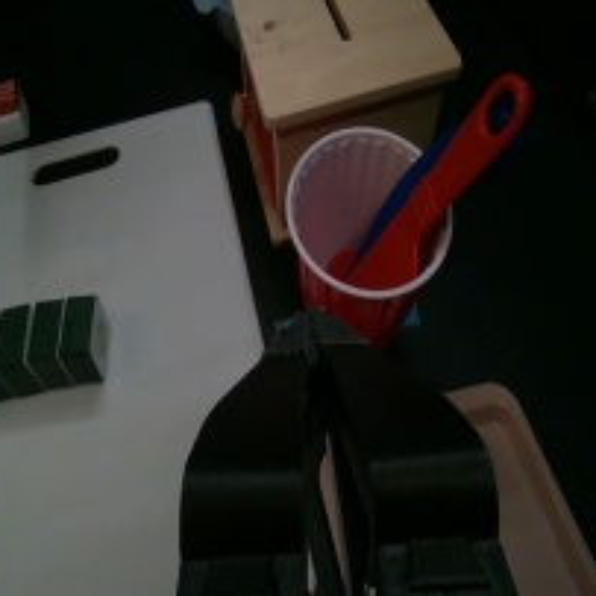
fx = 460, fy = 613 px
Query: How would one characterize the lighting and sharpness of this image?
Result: Dimly lit and slightly blurry.
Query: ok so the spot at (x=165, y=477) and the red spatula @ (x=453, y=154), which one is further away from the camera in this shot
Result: the spot at (x=165, y=477)
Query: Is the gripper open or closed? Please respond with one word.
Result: Closed
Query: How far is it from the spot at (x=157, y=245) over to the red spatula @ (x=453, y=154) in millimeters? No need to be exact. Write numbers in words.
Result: two hundred fifty-eight millimetres
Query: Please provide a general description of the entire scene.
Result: A dark gripper extends over a dark surface toward a red cup with a white interior, which holds a red utensil and a blue one. A wooden box with a slot in its top stands behind the cup, and a white board bearing a row of green and white blocks lies to the left. Part of a tan tray is visible at the lower right.
